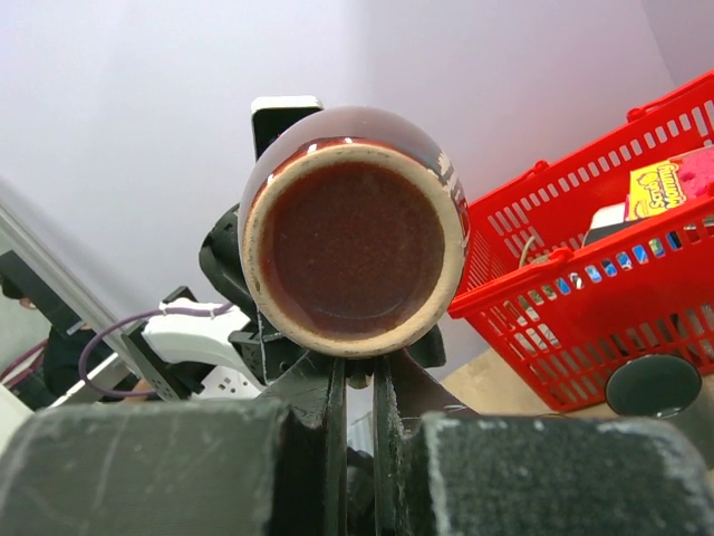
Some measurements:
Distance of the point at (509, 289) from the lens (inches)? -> 18.8 in.
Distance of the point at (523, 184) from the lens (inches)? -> 28.1 in.
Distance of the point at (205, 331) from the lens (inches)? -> 16.9 in.
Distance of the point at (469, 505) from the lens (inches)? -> 1.2 in.
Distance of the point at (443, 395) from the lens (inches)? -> 3.3 in.
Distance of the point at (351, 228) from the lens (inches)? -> 3.7 in.
